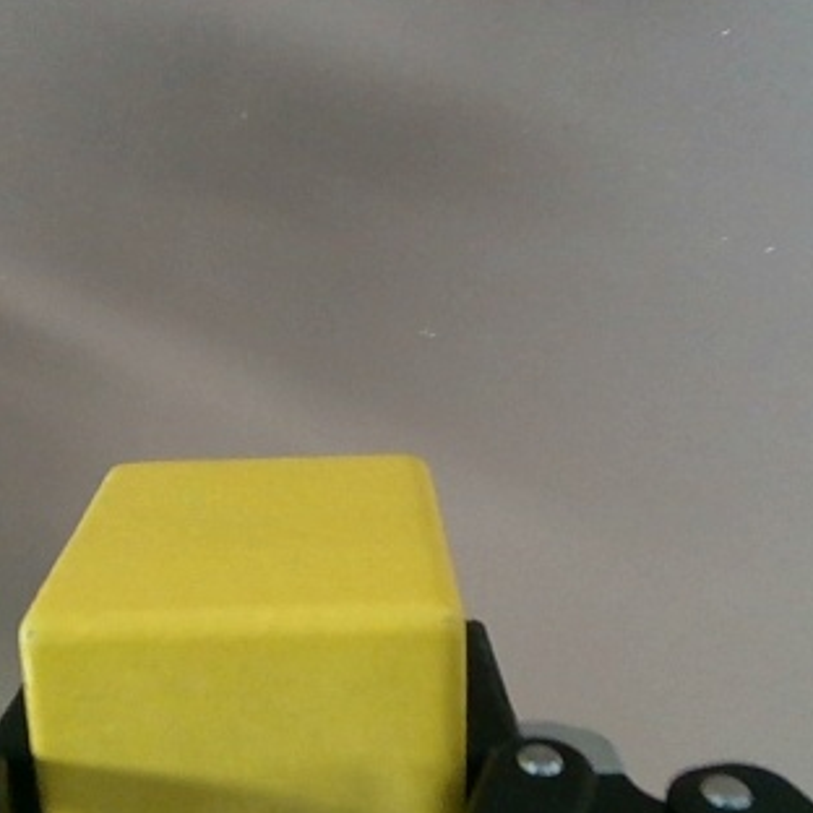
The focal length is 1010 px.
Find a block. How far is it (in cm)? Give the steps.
Pixel: (241, 637)
Edges: (28, 698), (463, 686)
Apparent size = √((463 − 28)² + (698 − 686)²) = 435 px
Real size ≈ 5.2 cm
Depth = focal length × real size / apparent size = 1010 × 5.2 / 435 = 12.1 cm
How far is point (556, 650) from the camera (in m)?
0.470
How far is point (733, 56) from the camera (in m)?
0.351
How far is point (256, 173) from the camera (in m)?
0.428
